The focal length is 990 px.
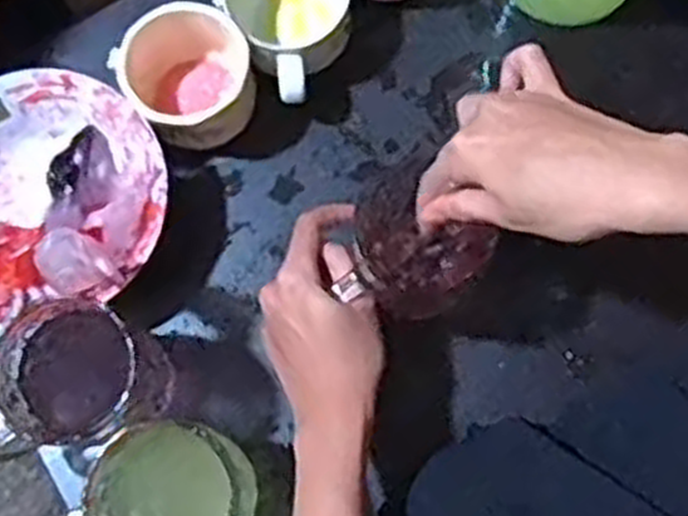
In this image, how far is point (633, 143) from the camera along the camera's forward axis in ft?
1.381

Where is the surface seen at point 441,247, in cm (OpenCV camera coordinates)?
(5.7, -0.6, 57.8)

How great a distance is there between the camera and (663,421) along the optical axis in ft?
1.991

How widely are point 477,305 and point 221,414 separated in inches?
6.80

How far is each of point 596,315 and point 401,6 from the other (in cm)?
24.3

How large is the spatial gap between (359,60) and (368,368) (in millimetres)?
229

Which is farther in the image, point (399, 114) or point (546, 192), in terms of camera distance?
point (399, 114)

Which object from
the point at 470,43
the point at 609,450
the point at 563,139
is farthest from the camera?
the point at 470,43

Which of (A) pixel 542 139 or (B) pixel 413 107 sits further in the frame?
(B) pixel 413 107

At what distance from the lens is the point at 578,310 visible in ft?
2.060

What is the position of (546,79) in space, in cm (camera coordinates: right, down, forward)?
(9.7, -8.5, 46.8)

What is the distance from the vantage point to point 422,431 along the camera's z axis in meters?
0.602

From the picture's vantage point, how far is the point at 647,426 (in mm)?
608

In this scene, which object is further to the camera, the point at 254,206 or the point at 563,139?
the point at 254,206

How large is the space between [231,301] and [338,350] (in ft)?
0.419

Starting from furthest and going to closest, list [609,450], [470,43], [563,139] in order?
[470,43] > [609,450] > [563,139]

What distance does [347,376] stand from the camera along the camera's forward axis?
52.5 cm

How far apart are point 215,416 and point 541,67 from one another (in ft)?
0.970

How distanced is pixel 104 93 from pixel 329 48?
0.144m

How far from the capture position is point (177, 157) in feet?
2.112

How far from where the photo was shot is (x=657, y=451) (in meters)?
0.602

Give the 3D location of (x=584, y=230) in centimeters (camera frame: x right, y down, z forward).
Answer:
(10.3, -1.2, 42.2)

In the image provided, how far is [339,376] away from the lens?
0.525m
